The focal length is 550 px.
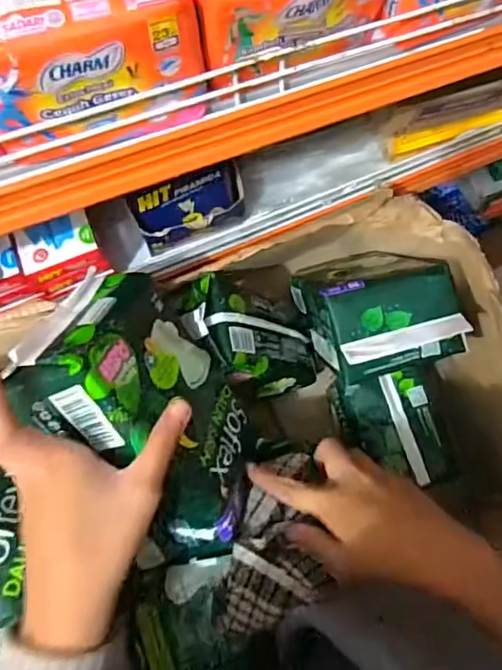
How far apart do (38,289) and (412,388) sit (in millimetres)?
342

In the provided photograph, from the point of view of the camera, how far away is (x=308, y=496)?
0.421 meters

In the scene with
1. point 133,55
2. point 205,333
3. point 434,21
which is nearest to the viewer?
point 133,55

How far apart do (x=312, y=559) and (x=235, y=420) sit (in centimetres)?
11.2

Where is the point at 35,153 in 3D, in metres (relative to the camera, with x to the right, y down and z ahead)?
(-0.134, -0.114, 0.337)

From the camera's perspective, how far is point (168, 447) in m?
0.363

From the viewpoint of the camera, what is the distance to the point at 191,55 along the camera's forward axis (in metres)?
0.297

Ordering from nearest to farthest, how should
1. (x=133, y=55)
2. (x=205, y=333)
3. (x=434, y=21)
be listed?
(x=133, y=55) < (x=434, y=21) < (x=205, y=333)

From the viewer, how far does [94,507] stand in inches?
13.55

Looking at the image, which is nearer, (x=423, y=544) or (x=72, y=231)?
(x=423, y=544)

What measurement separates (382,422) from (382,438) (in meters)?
0.013

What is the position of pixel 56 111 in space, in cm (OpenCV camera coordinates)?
(-11.1, -12.8, 30.2)

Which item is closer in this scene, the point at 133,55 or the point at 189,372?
the point at 133,55

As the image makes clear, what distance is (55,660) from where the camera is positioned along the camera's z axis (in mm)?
318

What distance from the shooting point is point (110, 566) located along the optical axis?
335 mm

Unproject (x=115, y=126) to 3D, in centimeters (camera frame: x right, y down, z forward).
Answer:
(-8.5, -13.1, 33.1)

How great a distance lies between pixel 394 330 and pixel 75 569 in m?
0.279

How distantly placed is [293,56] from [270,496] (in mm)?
319

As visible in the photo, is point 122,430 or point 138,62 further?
point 122,430

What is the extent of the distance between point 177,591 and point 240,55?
37.5 centimetres

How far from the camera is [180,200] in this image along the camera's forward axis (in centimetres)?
49.3

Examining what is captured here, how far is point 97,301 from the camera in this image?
0.393 meters

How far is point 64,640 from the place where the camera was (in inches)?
12.81
